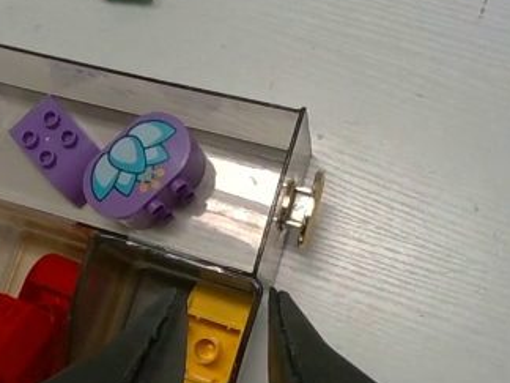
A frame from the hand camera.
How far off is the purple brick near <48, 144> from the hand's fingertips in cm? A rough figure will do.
23
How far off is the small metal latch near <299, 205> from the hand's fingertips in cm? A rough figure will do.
15
